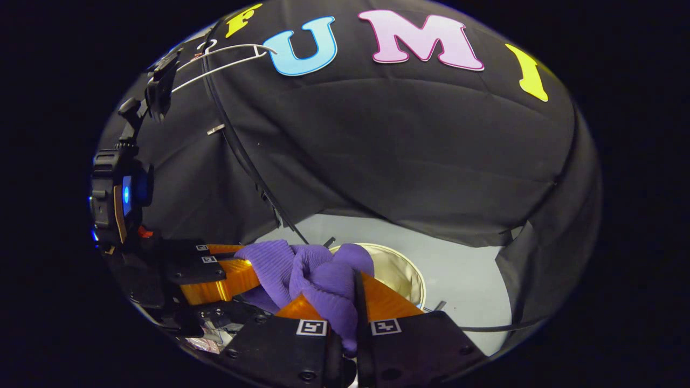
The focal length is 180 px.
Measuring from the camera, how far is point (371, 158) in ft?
2.276

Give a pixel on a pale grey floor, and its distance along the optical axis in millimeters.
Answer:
(469, 264), 693 millimeters

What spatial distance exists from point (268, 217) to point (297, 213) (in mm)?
238

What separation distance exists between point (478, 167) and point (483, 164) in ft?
0.094

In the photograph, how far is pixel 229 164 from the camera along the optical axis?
84.6 cm

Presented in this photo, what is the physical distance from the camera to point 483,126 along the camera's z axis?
38.3 cm

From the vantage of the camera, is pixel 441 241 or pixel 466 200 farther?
pixel 441 241

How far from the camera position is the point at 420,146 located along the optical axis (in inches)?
22.11

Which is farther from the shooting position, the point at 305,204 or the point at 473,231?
the point at 305,204

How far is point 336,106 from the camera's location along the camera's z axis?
560 millimetres

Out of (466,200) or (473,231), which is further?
(473,231)

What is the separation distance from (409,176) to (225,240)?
1.323 metres

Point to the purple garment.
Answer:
(310, 272)

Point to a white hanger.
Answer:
(226, 54)

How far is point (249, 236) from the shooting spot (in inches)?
44.50

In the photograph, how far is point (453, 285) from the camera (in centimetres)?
64.3

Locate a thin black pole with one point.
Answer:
[242, 156]

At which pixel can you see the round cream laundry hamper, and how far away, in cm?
(401, 275), 46.6 cm

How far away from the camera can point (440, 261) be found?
76.2cm

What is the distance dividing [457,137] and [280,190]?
0.978 meters

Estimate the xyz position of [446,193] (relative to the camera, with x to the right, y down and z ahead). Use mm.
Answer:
(446, -24, 669)

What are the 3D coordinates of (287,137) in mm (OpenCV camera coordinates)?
(-289, -342, 773)
